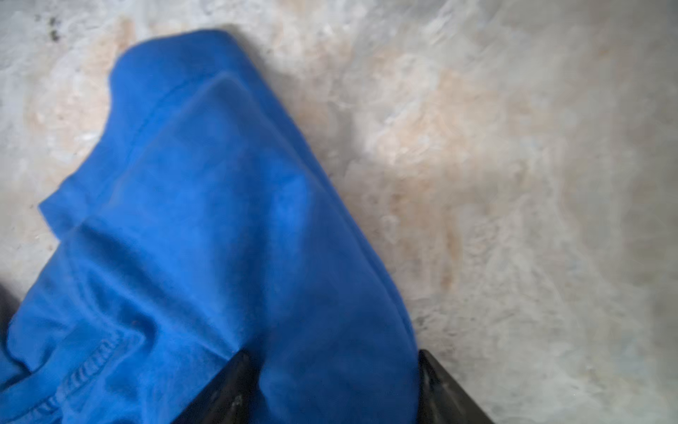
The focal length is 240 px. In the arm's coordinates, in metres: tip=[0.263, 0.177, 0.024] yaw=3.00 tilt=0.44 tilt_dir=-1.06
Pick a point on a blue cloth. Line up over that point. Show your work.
Blue cloth: pixel (262, 290)
Where the gripper would land: (332, 344)
Gap right in the image ≈ -0.024 m
Gap up in the image ≈ 0.027 m
Image right, in the arm's axes = (cos(yaw), sin(yaw)) = (cos(3.00), sin(3.00)) = (-0.990, 0.141)
Image up, in the arm's axes = (-sin(yaw), cos(yaw)) = (-0.141, -0.990)
Move = gap right × image right + gap up × image up = -0.024 × (-0.990, 0.141) + 0.027 × (-0.141, -0.990) = (0.020, -0.030) m
New position = tip + move = (0.263, 0.177) + (0.020, -0.030) = (0.283, 0.147) m
Distance to move = √(0.020² + (-0.030)²) = 0.036 m
Lined up before moving (within 0.02 m)? 0.036 ≥ 0.02, so no
